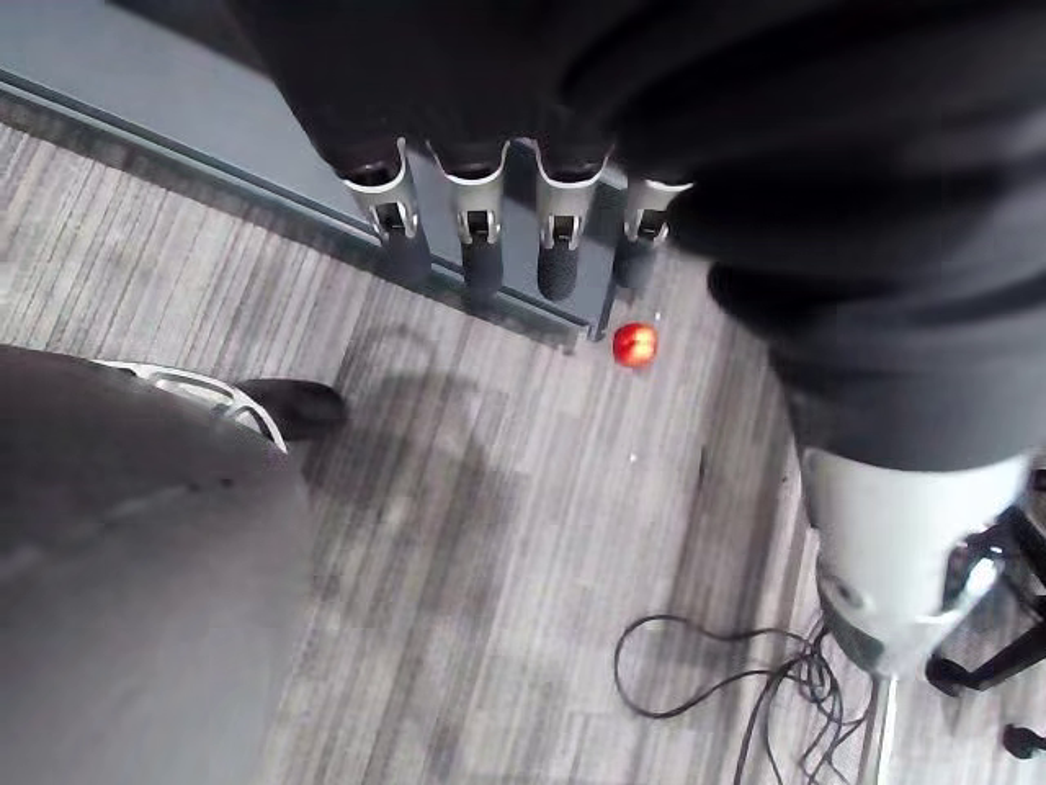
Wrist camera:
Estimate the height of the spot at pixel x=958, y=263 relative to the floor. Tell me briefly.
The spot at pixel x=958, y=263 is 58.4cm above the floor.
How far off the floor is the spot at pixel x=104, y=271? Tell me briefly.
The spot at pixel x=104, y=271 is 0.0cm above the floor.
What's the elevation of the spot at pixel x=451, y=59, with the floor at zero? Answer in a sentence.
Relative to the floor, the height of the spot at pixel x=451, y=59 is 55.6cm.
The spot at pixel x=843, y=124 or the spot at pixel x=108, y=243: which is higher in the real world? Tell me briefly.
The one that's higher is the spot at pixel x=843, y=124.
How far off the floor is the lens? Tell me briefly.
The lens's height over the floor is 62.0cm.
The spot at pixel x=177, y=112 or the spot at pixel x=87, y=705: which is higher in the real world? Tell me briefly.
The one that's higher is the spot at pixel x=87, y=705.
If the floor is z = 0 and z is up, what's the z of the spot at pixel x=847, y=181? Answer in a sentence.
Measured up from the floor, the spot at pixel x=847, y=181 is at 58.0cm.
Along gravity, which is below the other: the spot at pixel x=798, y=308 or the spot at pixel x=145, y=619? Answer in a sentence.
Of the spot at pixel x=798, y=308 and the spot at pixel x=145, y=619, the spot at pixel x=145, y=619 is lower.
